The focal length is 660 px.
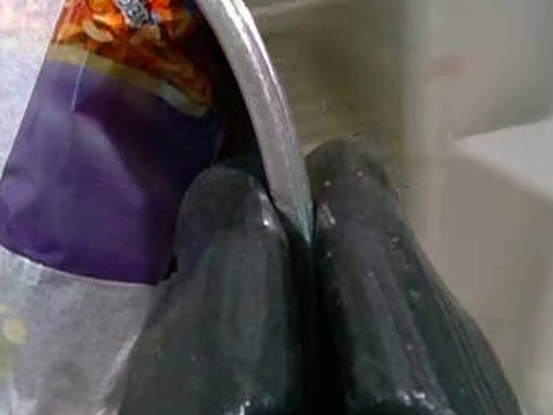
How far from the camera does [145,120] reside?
4.09 inches

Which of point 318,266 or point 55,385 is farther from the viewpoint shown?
point 55,385

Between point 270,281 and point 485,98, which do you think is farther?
point 485,98

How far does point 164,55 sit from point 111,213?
2.6 cm

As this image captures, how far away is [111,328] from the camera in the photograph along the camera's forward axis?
107 mm

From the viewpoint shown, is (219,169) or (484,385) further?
(219,169)

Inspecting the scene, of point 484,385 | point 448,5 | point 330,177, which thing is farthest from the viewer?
point 448,5

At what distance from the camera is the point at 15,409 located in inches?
4.30

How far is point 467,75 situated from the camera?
13.98 inches

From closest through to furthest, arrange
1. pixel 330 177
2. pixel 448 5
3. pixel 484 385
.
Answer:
pixel 484 385
pixel 330 177
pixel 448 5

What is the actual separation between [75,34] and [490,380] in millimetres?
77

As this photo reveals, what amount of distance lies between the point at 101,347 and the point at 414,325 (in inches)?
2.44

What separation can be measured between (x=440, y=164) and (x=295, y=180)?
0.333m

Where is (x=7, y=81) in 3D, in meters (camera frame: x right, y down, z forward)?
(-0.045, -0.021, 0.105)

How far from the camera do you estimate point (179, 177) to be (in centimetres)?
10.7

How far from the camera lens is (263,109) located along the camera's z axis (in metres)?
0.086

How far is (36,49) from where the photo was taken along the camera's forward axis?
0.102m

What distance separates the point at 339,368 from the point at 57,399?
2.47 inches

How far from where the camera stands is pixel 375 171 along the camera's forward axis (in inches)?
3.34

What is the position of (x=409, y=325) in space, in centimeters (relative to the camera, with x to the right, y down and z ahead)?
(1.2, 1.1, 6.3)

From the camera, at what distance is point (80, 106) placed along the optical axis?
101mm

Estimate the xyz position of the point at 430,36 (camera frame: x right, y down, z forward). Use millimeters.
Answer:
(80, -90, 341)

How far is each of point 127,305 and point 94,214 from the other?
16 mm
